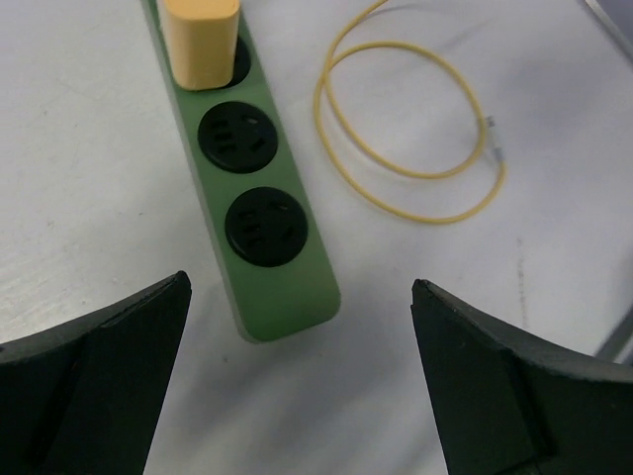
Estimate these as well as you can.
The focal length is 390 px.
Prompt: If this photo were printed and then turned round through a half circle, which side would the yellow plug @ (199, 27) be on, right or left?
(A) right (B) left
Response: (A) right

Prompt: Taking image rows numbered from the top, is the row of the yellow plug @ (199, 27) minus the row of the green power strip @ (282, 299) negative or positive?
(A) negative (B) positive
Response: (A) negative

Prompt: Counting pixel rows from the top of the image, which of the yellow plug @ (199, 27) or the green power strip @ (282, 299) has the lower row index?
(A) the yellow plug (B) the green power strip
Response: (A) the yellow plug

